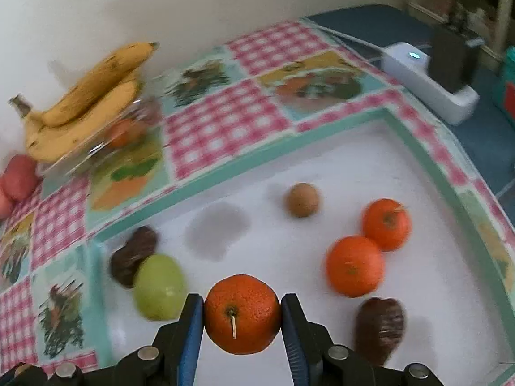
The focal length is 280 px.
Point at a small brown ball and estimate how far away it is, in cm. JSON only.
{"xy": [303, 200], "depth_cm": 19.0}
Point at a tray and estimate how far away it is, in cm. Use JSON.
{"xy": [378, 155], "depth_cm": 20.6}
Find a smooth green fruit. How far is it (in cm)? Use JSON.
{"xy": [159, 292], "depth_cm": 18.1}
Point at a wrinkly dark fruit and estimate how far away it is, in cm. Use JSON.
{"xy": [379, 328], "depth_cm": 13.4}
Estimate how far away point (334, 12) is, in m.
0.335
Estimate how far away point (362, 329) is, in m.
0.142
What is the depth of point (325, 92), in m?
0.248
